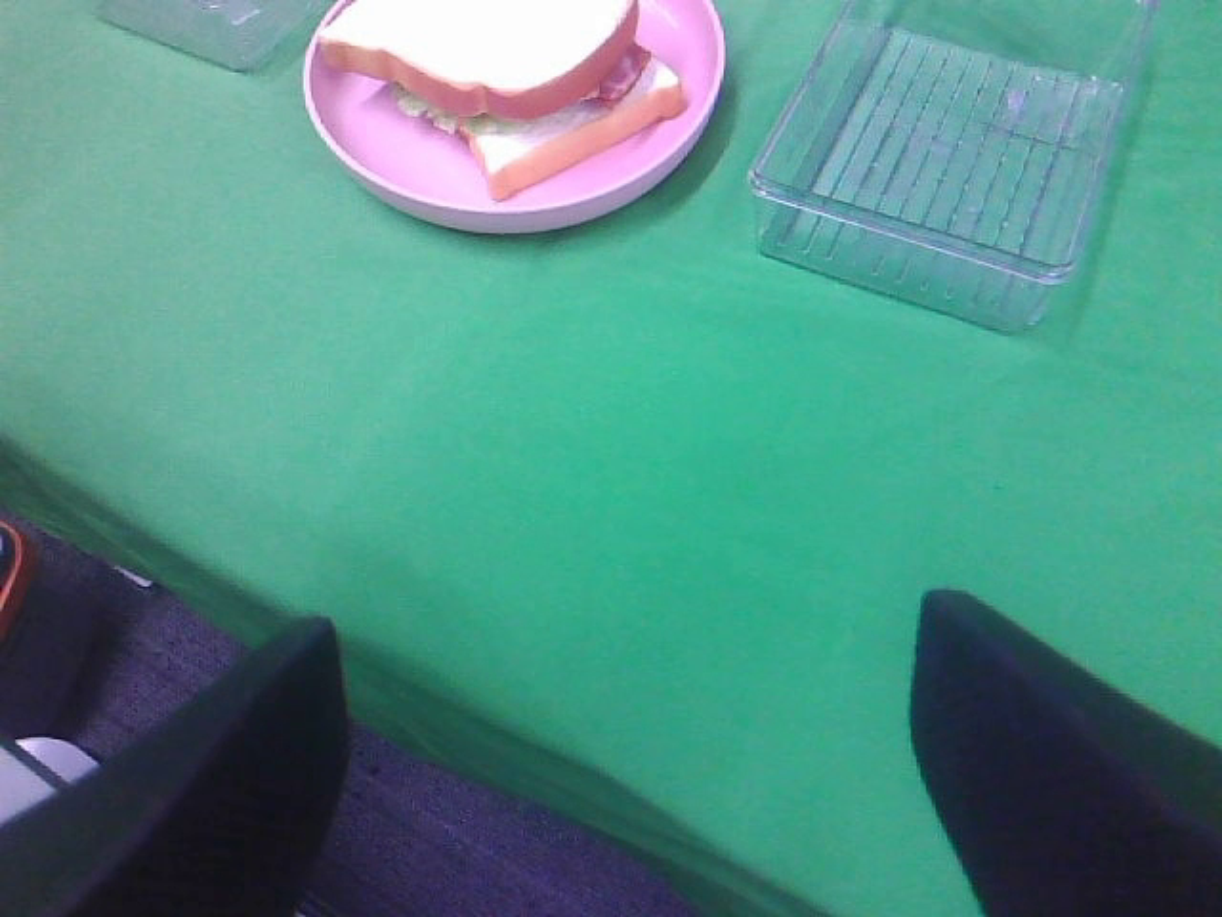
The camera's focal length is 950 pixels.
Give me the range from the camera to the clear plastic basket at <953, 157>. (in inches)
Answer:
18.0
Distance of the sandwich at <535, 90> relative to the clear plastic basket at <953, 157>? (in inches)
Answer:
7.9
